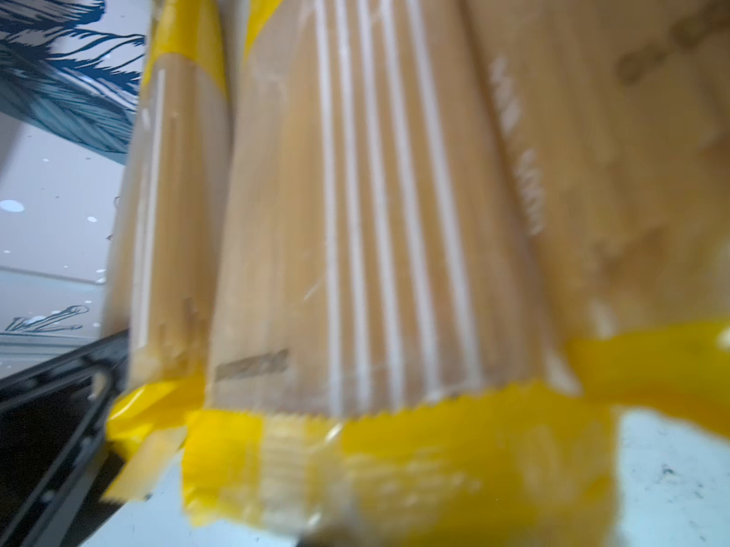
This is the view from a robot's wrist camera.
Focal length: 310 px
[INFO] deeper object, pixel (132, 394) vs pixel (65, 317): Pixel (65, 317)
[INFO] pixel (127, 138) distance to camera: 433 mm
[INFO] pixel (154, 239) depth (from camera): 121 mm
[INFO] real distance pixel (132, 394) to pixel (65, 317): 810 mm
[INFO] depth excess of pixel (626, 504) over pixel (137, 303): 34 mm
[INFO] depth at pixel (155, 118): 138 mm
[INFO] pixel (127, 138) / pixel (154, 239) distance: 421 mm
